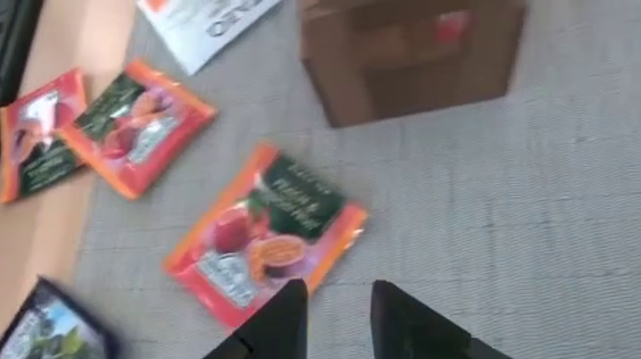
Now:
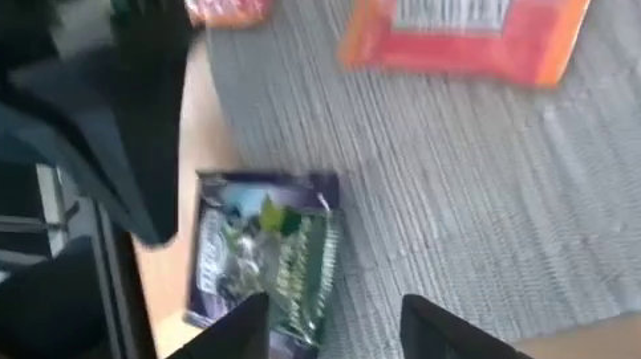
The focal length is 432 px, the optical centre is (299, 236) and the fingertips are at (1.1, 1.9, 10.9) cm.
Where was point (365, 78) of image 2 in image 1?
[173, 286]
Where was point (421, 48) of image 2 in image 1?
[206, 291]
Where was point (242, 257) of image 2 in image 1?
out of view
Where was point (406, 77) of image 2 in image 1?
[194, 301]
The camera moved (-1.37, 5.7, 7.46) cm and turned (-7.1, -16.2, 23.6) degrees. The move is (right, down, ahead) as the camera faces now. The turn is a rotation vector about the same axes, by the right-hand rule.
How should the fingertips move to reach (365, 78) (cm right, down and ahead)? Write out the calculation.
Same point in image 1: (173, 286)
Lens distortion: small
Corrected for the turn = (173, 286) rotated by (7.1, 16.2, -23.6) degrees = (314, 252)
Parallax in y = 252 − 78 = 174 px
Pixels from centre = 252 − 236 = 16 px
Depth = (focal length × move down − pixels from centre × move ahead) ÷ parallax = (432 × 5.7 − 16 × 7.46) ÷ 174 = (2462.4 − 119.36) ÷ 174 = 2343.04 ÷ 174 = 13.5 cm
Right of the camera = (x − centre x) × depth ÷ focal length = (365 − 299) × 13.5 ÷ 432 = 2.1 cm
Down from the camera = (y − centre y) × depth ÷ focal length = (78 − 236) × 13.5 ÷ 432 = -4.9 cm
Offset = (right, down, depth) − fingertips = (2.1, -4.9, 13.5) − (1.1, 1.9, 10.9) = (1.0, -6.8, 2.6) cm
Between the fingers? no
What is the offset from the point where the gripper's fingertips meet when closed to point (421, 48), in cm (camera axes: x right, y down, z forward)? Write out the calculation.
Same point in image 1: (206, 291)
Lens distortion: small
Corrected for the turn = (206, 291) rotated by (7.1, 16.2, -23.6) degrees = (345, 245)
Parallax in y = 245 − 48 = 197 px
Pixels from centre = 245 − 236 = 9 px
Depth = (focal length × move down − pixels from centre × move ahead) ÷ parallax = (432 × 5.7 − 9 × 7.46) ÷ 197 = (2462.4 − 67.14) ÷ 197 = 2395.26 ÷ 197 = 12.2 cm
Right of the camera = (x − centre x) × depth ÷ focal length = (421 − 299) × 12.2 ÷ 432 = 3.4 cm
Down from the camera = (y − centre y) × depth ÷ focal length = (48 − 236) × 12.2 ÷ 432 = -5.3 cm
Offset = (right, down, depth) − fingertips = (3.4, -5.3, 12.2) − (1.1, 1.9, 10.9) = (2.3, -7.2, 1.3) cm
Between the fingers? no
